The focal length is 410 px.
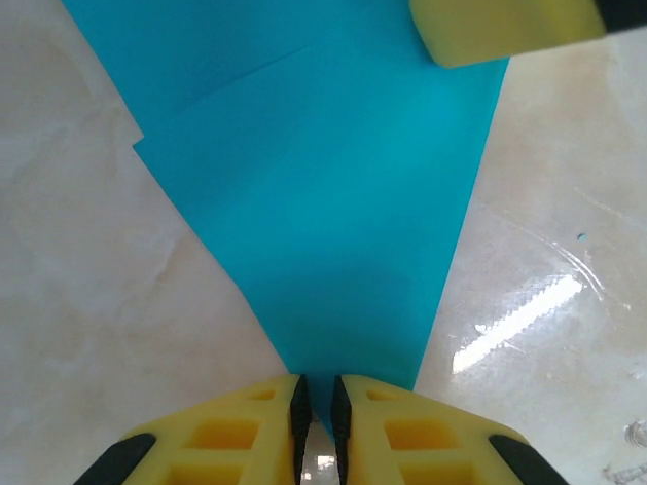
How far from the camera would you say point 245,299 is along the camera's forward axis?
0.090 metres

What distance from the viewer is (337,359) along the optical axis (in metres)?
0.091

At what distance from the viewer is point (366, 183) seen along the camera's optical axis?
0.283 feet

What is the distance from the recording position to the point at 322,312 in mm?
90

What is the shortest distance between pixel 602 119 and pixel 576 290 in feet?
0.118

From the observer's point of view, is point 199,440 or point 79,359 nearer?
point 199,440

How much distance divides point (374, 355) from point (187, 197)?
54mm

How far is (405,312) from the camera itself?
0.089 meters

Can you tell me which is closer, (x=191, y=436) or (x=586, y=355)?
(x=191, y=436)

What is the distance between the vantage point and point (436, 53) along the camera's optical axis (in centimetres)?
7.9

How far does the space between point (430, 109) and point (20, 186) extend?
0.091 metres

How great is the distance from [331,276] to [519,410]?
0.173 ft

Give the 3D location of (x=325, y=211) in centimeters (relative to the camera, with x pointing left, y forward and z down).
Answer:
(0.0, 8.7, -0.7)

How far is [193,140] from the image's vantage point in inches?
3.38

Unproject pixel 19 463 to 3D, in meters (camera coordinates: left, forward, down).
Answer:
(0.074, 0.096, 0.054)

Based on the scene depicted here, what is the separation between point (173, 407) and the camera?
0.093 m

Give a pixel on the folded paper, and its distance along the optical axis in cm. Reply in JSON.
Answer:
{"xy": [325, 201], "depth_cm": 8.7}
